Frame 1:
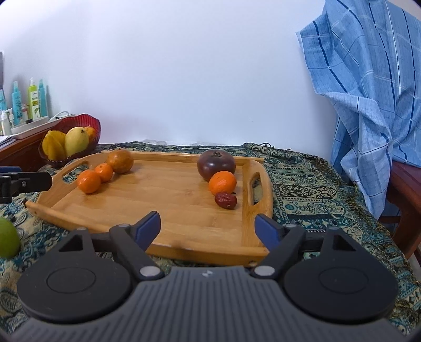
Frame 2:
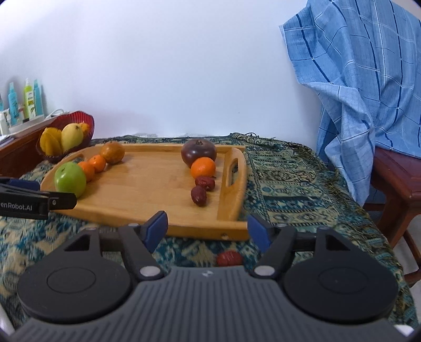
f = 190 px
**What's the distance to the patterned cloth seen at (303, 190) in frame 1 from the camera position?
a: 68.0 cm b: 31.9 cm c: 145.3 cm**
b

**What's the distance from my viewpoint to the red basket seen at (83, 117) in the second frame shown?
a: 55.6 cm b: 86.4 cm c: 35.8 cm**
a

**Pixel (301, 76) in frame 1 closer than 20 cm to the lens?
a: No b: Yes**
a

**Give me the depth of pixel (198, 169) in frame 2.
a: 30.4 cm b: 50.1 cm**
a

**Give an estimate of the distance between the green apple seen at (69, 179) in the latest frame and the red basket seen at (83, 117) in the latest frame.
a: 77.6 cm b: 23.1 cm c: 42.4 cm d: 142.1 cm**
c

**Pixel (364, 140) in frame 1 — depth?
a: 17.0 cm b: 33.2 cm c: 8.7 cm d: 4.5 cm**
b

